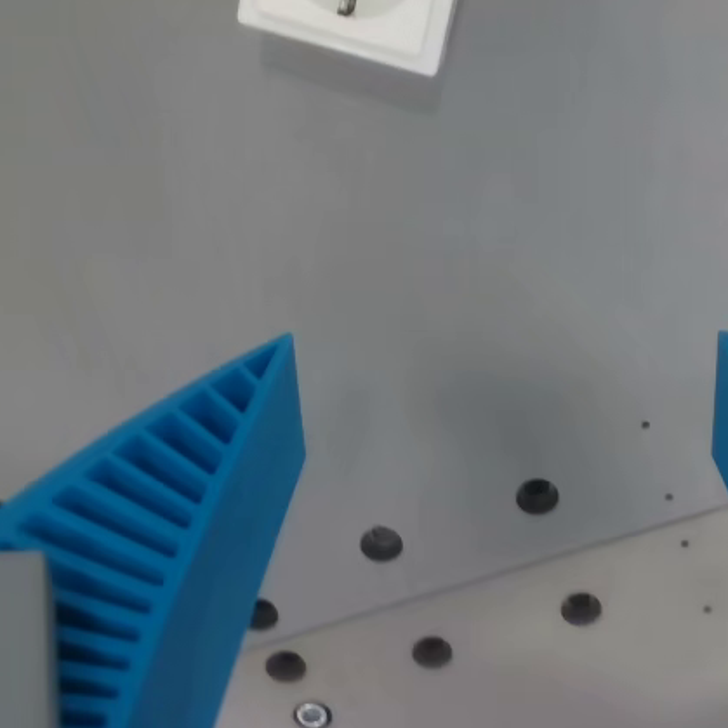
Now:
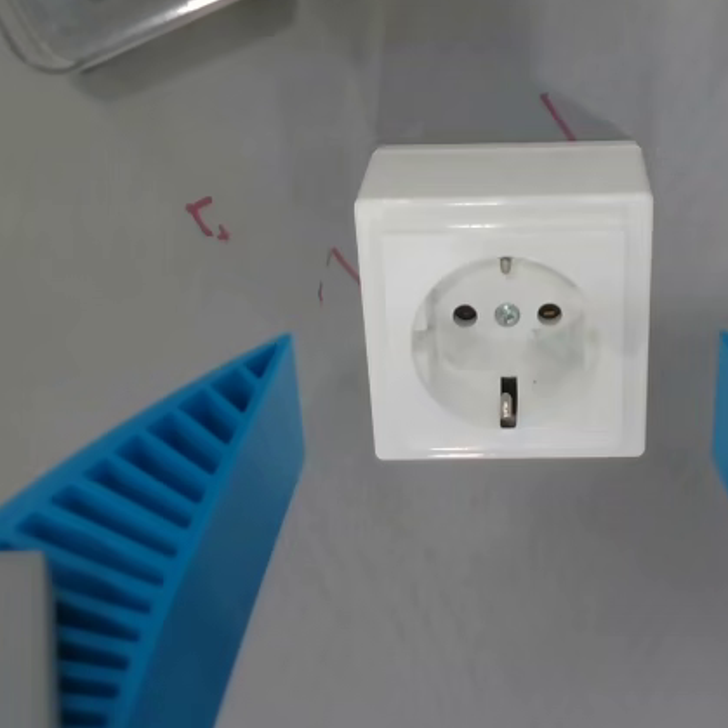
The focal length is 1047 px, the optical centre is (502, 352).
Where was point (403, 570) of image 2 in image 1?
[231, 179]
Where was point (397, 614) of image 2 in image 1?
[217, 217]
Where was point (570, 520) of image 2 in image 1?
[372, 170]
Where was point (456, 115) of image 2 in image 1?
out of view
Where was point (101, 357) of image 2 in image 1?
out of view
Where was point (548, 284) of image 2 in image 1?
out of view
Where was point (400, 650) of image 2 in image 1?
[212, 251]
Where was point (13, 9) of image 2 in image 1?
out of view
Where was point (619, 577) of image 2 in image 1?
[398, 230]
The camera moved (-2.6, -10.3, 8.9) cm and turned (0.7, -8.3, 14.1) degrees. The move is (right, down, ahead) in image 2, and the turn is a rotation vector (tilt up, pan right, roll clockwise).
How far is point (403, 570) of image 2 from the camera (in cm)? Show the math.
Match in image 1: (231, 179)
Lens distortion: small
Without the rotation = (231, 179) rotated by (-0.7, 8.3, -14.1) degrees = (356, 248)
Parallax in y = 248 - 570 = -322 px
Pixels from centre = 248 - 352 = -104 px
Depth = (focal length · move down - pixels from centre · move ahead) / parallax = (1047 · (-10.3) - (-104) · 8.9) / (-322) = (-10784.1 - (-925.6)) / (-322) = -9858.5 / (-322) = 30.6 cm
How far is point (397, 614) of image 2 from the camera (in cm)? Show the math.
Match in image 1: (217, 217)
Lens distortion: small
Without the rotation = (217, 217) rotated by (-0.7, 8.3, -14.1) degrees = (352, 287)
Parallax in y = 287 - 614 = -327 px
Pixels from centre = 287 - 352 = -65 px
Depth = (focal length · move down - pixels from centre · move ahead) / parallax = (1047 · (-10.3) - (-65) · 8.9) / (-327) = (-10784.1 - (-578.5)) / (-327) = -10205.6 / (-327) = 31.2 cm
